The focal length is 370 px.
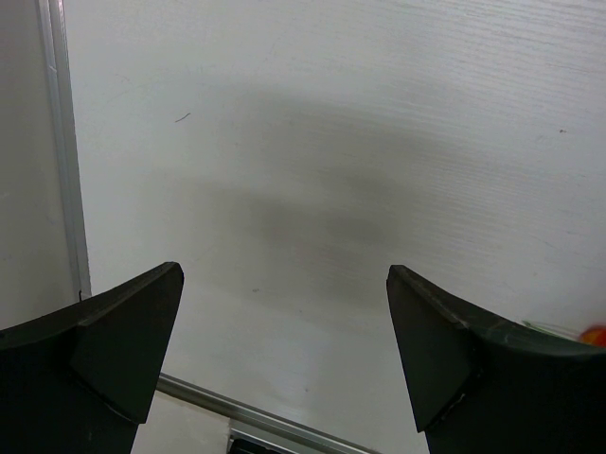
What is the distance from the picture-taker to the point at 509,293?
0.235 meters

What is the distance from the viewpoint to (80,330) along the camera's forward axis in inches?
3.27

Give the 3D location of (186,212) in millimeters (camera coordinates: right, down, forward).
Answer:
(-81, -14, 276)

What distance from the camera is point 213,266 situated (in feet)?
0.953

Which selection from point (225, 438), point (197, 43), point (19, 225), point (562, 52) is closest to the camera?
point (562, 52)

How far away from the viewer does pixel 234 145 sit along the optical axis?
243 mm

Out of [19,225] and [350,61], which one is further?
[19,225]

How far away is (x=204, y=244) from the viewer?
0.284 meters

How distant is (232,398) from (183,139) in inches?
9.66

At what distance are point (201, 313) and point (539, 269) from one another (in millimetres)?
251

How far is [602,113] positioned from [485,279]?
10.9 cm

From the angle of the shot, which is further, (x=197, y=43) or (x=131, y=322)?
(x=197, y=43)

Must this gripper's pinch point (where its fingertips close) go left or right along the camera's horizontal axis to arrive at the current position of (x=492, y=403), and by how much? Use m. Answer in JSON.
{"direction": "right", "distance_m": 0.042}

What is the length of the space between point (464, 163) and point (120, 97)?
22.5 cm

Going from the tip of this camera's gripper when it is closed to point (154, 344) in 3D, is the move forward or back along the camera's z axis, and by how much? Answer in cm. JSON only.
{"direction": "back", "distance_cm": 2.5}

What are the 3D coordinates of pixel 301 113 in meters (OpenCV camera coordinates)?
(0.003, -0.070, 0.222)

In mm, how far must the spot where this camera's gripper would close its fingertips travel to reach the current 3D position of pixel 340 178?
103

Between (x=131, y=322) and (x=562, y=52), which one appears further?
(x=562, y=52)

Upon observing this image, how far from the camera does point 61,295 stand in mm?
400

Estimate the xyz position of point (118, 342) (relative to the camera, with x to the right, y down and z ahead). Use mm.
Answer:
(-48, 30, 100)

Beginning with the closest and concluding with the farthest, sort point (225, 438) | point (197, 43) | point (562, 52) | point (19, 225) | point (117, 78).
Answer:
point (562, 52), point (197, 43), point (117, 78), point (19, 225), point (225, 438)

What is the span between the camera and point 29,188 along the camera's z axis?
32.5 cm

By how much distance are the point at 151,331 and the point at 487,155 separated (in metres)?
0.190

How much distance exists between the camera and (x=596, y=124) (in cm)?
18.5

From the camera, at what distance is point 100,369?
9.1 cm

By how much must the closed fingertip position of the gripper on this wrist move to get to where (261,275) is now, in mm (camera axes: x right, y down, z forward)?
(-20, 17, 132)

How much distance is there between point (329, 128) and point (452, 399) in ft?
0.555
